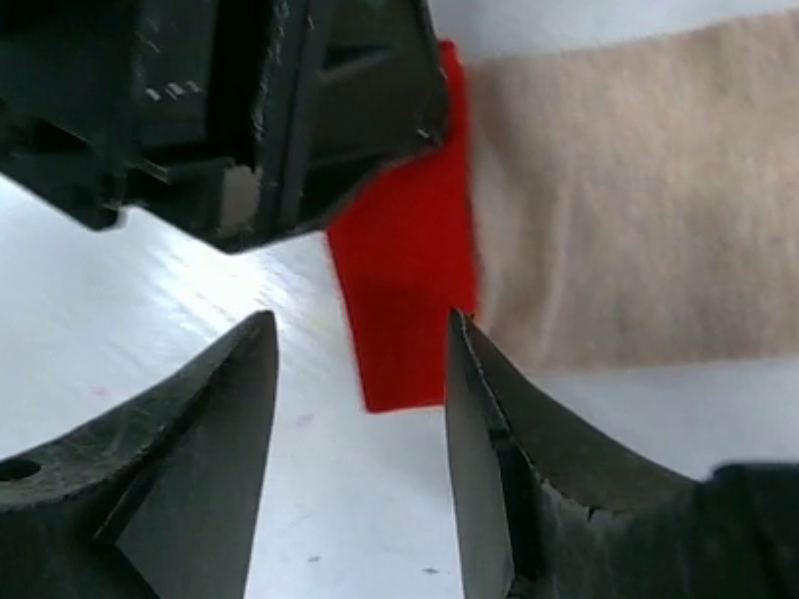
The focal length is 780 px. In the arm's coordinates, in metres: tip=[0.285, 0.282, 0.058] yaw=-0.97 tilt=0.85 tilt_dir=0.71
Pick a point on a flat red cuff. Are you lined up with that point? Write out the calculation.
Flat red cuff: at (405, 264)
Spot straight below the gripper: (389, 306)
Offset right in the picture ≈ 0.004 m
Offset up in the picture ≈ 0.011 m
Picture right, in the arm's axes = (cos(yaw), sin(yaw)) = (cos(-0.97), sin(-0.97)) = (0.565, -0.825)
Picture up, in the arm's axes = (-sin(yaw), cos(yaw)) = (0.825, 0.565)
Move = offset right * picture right + offset up * picture up = 0.004 * (0.565, -0.825) + 0.011 * (0.825, 0.565) = (0.011, 0.003) m
Goal = tip + move = (0.285, 0.282) + (0.011, 0.003) = (0.296, 0.285) m
Distance to move = sqrt(0.011^2 + 0.003^2) = 0.011 m
Lined up (within 0.02 m)? 0.011 < 0.02, so yes
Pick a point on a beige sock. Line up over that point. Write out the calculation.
Beige sock: at (723, 195)
Spot straight below the gripper: (389, 306)
Offset right in the picture ≈ 0.082 m
Offset up in the picture ≈ 0.028 m
Picture right, in the arm's axes = (cos(yaw), sin(yaw)) = (cos(-0.97), sin(-0.97)) = (0.565, -0.825)
Picture up, in the arm's axes = (-sin(yaw), cos(yaw)) = (0.825, 0.565)
Move = offset right * picture right + offset up * picture up = 0.082 * (0.565, -0.825) + 0.028 * (0.825, 0.565) = (0.069, -0.052) m
Goal = tip + move = (0.285, 0.282) + (0.069, -0.052) = (0.354, 0.230) m
Distance to move = sqrt(0.069^2 + (-0.052)^2) = 0.086 m
Already lined up (within 0.02 m)? 0.086 >= 0.02, so no
